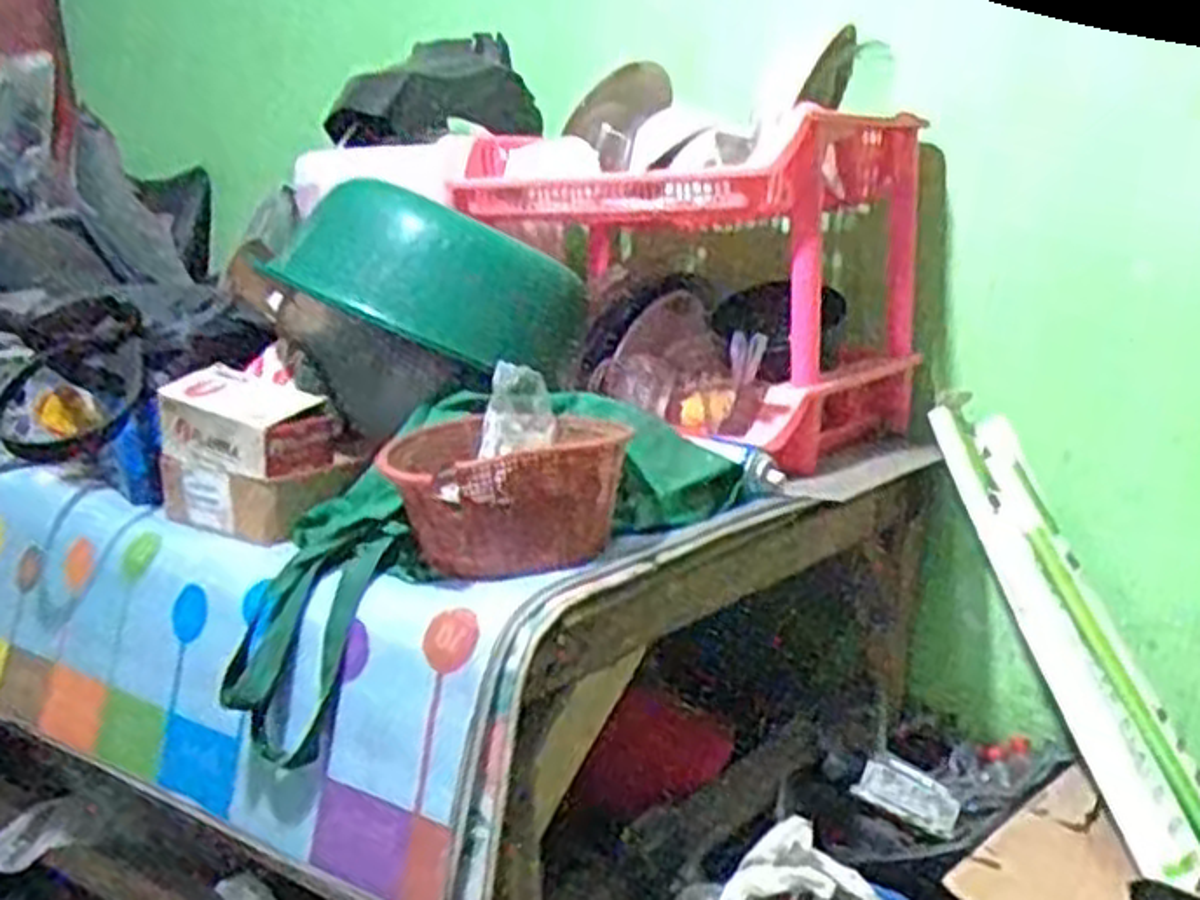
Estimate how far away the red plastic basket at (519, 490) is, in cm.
99.9
